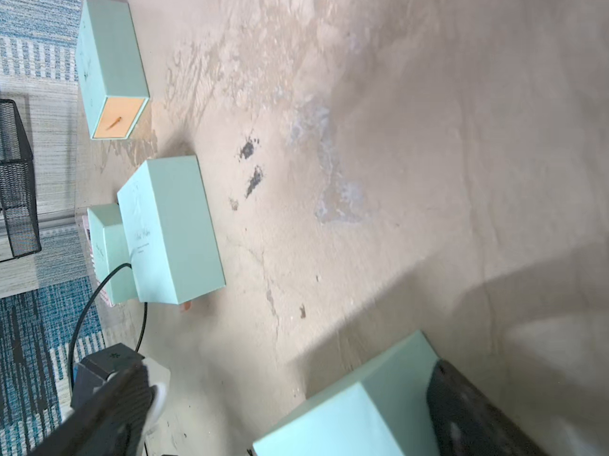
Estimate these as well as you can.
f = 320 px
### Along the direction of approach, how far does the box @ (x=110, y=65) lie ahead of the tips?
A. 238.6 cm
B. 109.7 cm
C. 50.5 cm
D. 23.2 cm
D

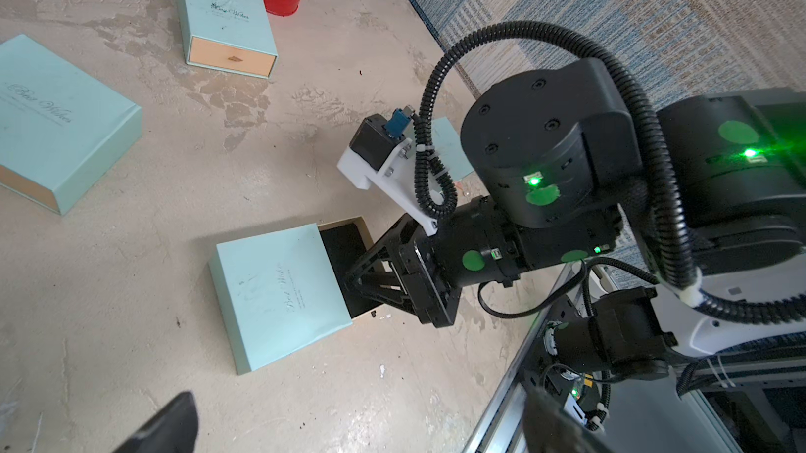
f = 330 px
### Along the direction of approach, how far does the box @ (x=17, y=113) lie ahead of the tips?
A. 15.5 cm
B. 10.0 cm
A

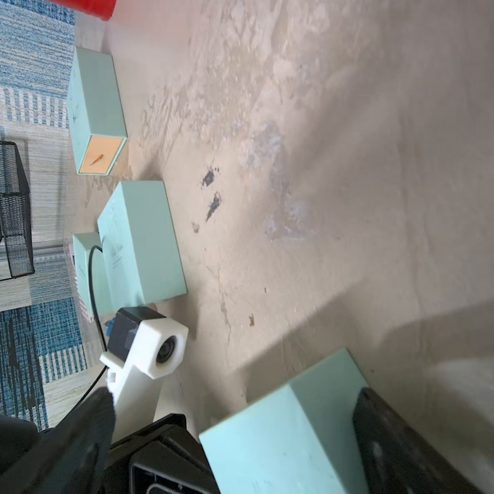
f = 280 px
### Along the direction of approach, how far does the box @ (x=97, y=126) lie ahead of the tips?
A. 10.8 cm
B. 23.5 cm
B

